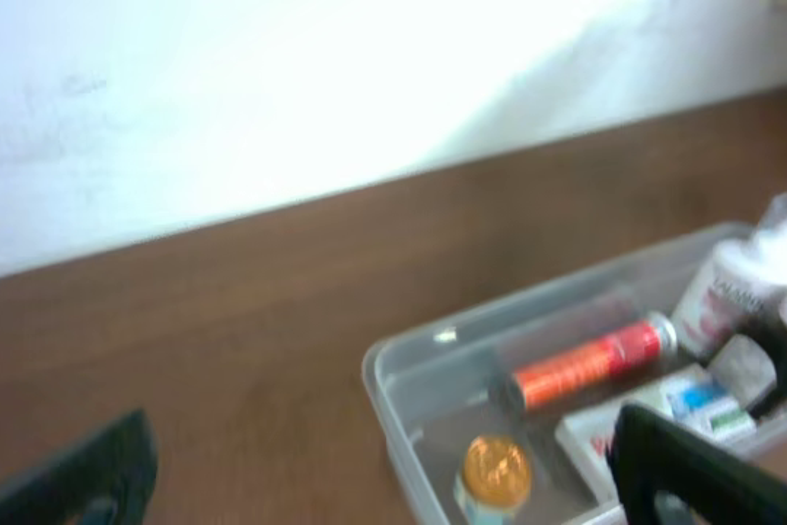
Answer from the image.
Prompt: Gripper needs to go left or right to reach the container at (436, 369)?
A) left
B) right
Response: B

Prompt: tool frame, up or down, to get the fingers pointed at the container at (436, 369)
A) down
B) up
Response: A

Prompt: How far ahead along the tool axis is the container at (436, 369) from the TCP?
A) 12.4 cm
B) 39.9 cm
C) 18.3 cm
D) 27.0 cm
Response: C

